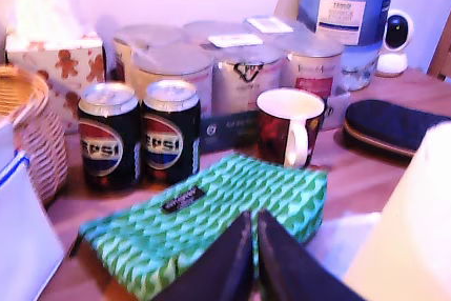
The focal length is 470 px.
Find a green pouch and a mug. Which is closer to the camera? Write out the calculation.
Green pouch: pixel (210, 216), depth ≈ 47.8 cm
Mug: pixel (289, 125), depth ≈ 55.4 cm
Depths: 47.8 < 55.4
Answer: green pouch
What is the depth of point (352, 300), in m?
0.08
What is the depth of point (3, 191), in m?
0.36
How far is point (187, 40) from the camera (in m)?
0.65
